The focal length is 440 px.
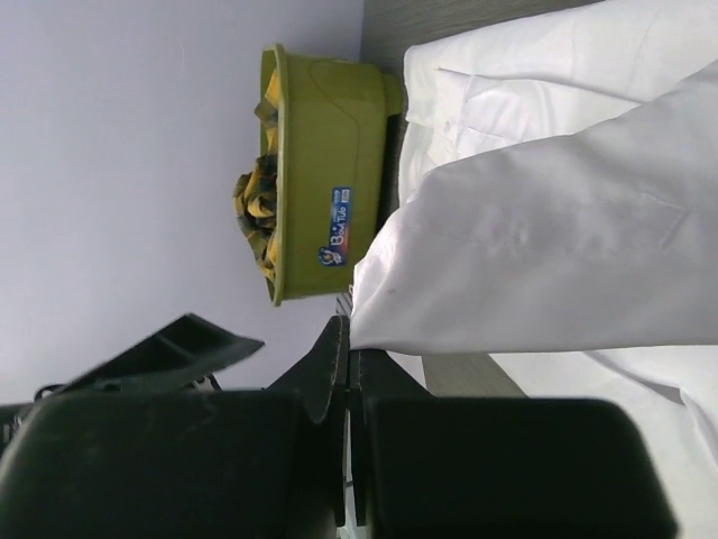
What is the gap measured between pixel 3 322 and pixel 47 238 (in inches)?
6.33

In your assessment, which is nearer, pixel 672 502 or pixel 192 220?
pixel 672 502

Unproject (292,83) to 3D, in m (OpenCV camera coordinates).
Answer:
(-0.082, -0.222, 0.524)

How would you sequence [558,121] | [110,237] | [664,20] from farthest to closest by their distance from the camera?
[110,237] → [558,121] → [664,20]

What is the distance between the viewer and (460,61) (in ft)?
1.438

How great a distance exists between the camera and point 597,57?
281 mm

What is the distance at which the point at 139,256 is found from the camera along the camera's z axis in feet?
2.542

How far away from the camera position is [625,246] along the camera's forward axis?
188mm

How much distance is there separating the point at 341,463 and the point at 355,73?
0.578m

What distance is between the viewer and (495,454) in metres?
0.032

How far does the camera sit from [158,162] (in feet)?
2.450

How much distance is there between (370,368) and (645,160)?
178mm

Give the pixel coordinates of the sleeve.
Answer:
(539, 254)

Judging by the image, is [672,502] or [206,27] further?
[206,27]

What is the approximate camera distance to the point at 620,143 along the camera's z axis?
0.201m

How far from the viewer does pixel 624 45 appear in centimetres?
26.2

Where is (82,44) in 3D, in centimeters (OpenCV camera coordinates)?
(-42.6, -34.3, 66.4)

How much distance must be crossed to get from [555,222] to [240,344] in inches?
6.73
